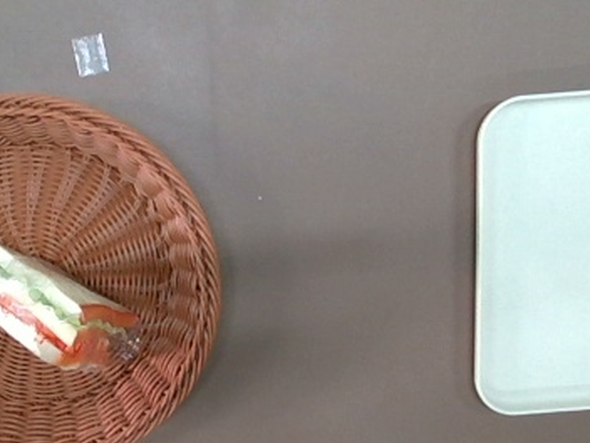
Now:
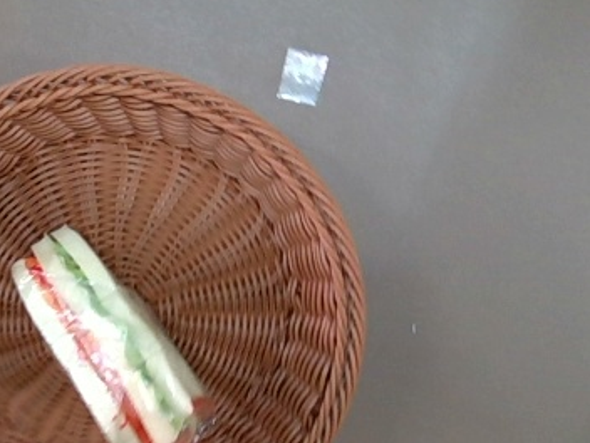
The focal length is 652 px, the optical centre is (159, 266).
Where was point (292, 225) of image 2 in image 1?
[124, 162]
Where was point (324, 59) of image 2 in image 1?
[99, 36]
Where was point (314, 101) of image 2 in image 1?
[107, 68]
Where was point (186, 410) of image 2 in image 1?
[76, 311]
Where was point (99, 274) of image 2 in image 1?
[1, 253]
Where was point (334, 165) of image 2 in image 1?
[142, 106]
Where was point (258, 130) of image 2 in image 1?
[59, 105]
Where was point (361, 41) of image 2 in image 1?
[118, 11]
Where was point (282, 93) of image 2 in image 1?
[82, 72]
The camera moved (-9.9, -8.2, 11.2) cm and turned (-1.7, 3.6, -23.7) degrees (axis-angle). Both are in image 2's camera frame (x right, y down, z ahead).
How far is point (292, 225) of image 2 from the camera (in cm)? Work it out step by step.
Same point in image 1: (124, 162)
Lens distortion: small
Corrected for the turn = (124, 162) rotated by (1.7, -3.6, 23.7) degrees = (133, 128)
Disparity in x = 133 - 292 = -159 px
Pixels from centre = 133 - 159 = -26 px
Depth = (focal length · move right - pixels from centre · move ahead) / disparity = (652 · (-9.9) - (-26) · 11.2) / (-159) = (-6454.8 - (-291.2)) / (-159) = -6163.6 / (-159) = 38.8 cm
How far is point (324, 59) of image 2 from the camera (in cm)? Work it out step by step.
Same point in image 1: (99, 36)
Lens distortion: small
Corrected for the turn = (99, 36) rotated by (1.7, -3.6, 23.7) degrees = (161, 1)
Disparity in x = 161 - 324 = -163 px
Pixels from centre = 161 - 159 = 2 px
Depth = (focal length · move right - pixels from centre · move ahead) / disparity = (652 · (-9.9) - 2 · 11.2) / (-163) = (-6454.8 - 22.4) / (-163) = -6477.2 / (-163) = 39.7 cm
